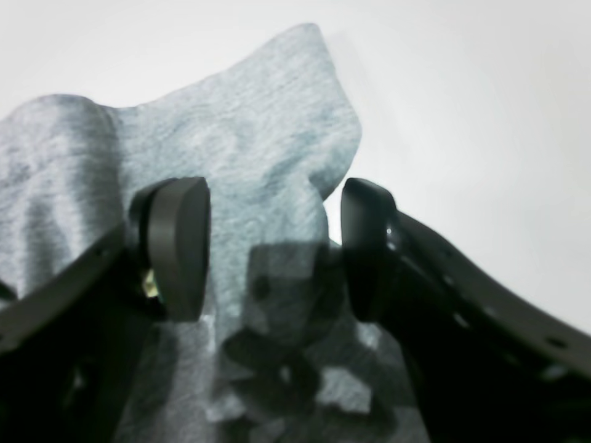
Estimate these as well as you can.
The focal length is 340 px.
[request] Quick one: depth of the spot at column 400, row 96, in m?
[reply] 0.151
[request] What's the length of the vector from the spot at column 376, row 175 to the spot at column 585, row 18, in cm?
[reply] 11.7
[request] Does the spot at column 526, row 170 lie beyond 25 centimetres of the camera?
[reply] No
